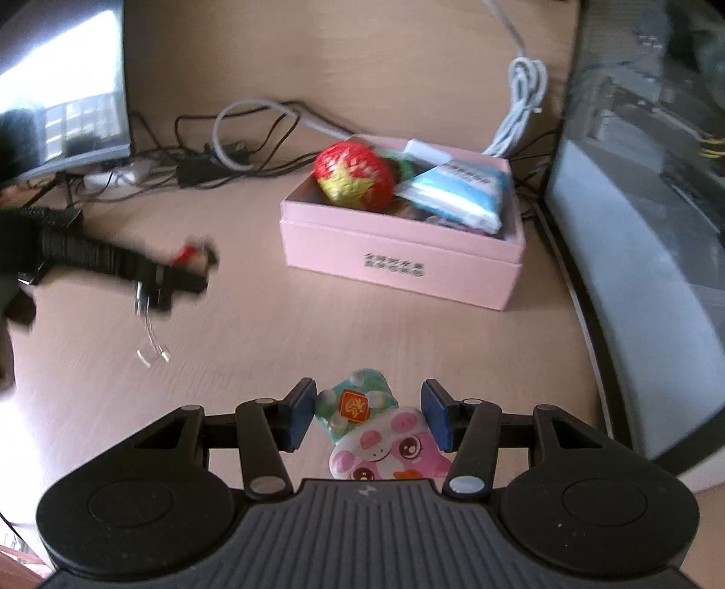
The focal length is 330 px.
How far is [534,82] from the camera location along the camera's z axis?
296 millimetres

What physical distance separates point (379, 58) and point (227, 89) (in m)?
0.229

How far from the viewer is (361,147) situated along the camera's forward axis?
0.270 m

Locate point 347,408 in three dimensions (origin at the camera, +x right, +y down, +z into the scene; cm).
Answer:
(-0.7, 3.8, 12.3)

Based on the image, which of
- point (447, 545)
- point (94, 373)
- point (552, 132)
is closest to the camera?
point (447, 545)

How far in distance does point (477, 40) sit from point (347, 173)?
267 millimetres

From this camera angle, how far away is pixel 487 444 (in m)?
0.070

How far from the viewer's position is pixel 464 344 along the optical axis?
257mm

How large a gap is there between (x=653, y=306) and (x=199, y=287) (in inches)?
10.79

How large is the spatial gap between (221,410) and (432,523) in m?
0.200

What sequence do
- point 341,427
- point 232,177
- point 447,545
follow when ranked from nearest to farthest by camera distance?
1. point 447,545
2. point 341,427
3. point 232,177

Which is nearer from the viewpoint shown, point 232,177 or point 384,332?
point 384,332

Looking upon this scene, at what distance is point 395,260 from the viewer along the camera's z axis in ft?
0.902

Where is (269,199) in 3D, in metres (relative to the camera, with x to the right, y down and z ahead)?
(-0.124, -0.137, 0.404)

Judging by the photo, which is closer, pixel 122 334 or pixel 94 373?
pixel 94 373

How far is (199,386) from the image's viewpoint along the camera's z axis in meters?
0.224

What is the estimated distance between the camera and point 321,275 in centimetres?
30.6

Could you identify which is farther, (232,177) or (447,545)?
(232,177)

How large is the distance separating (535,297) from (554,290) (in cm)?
2.9

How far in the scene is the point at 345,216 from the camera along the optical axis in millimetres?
260

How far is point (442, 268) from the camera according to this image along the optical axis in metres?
0.268

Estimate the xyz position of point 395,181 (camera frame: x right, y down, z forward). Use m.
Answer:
(0.027, -0.119, 0.305)

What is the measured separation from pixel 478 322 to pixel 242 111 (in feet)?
1.442
